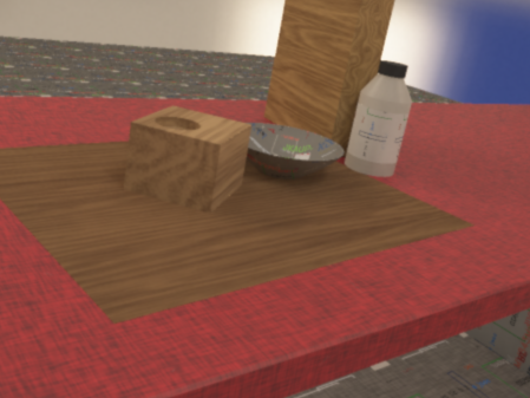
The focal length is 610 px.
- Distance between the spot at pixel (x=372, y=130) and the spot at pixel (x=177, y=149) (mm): 248 mm
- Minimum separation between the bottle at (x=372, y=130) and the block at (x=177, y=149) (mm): 159 mm
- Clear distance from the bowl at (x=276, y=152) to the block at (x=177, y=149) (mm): 9 mm
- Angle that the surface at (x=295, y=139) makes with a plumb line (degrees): 46 deg
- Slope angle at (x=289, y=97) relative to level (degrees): 90 deg
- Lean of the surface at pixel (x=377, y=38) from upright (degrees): 0 deg
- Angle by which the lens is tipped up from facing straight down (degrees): 69 deg
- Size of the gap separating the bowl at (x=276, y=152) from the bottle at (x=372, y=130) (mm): 37 mm
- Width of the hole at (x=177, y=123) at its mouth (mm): 38 mm
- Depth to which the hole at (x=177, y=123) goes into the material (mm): 8 mm
